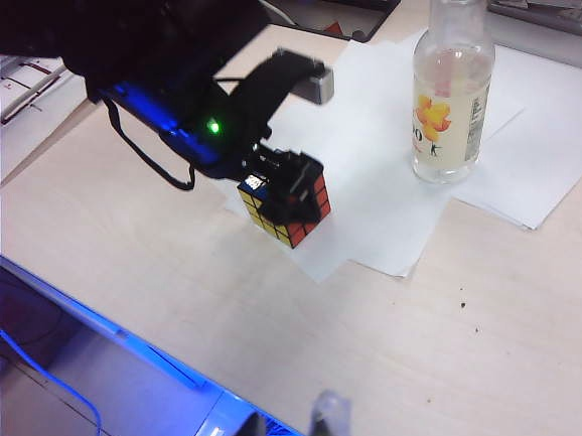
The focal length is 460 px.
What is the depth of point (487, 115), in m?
0.500
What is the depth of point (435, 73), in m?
0.361
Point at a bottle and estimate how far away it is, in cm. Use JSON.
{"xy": [450, 92], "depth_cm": 36.6}
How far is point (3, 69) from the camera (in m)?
0.625
